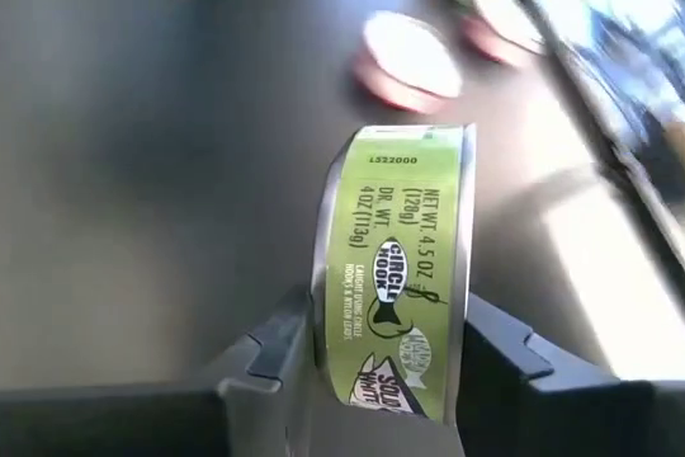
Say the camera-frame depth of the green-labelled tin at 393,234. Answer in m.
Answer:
0.083 metres
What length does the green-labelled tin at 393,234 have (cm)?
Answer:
6.6 centimetres
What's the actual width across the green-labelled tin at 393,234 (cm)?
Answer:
3.1 centimetres
